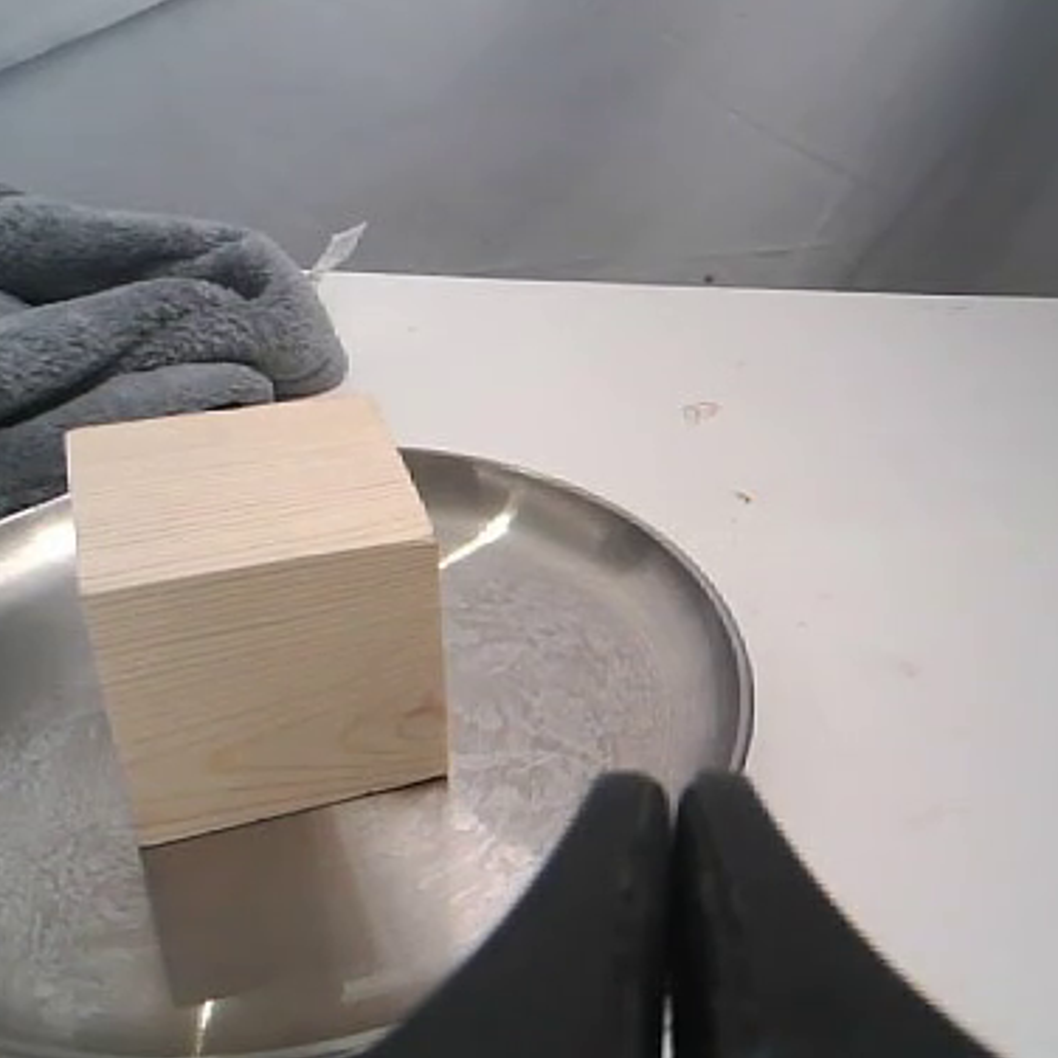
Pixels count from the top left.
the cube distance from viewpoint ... 33.5 centimetres
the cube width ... 8.2 centimetres
